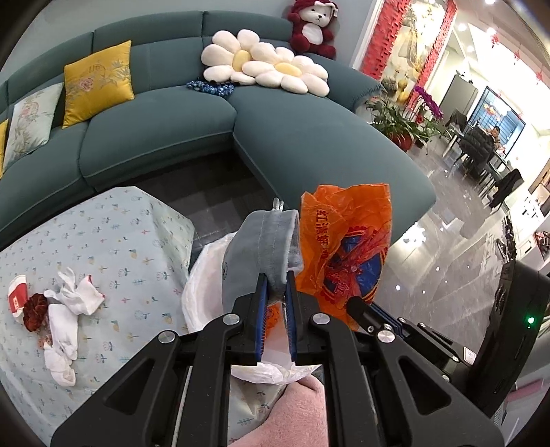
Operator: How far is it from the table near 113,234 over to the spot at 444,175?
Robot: Around 3.225 m, point to point.
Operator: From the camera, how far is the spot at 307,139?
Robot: It's 0.696 m away.
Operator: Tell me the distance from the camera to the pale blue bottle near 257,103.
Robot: I don't see the pale blue bottle anywhere in the frame.
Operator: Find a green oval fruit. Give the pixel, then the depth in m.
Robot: There isn't a green oval fruit in this view.
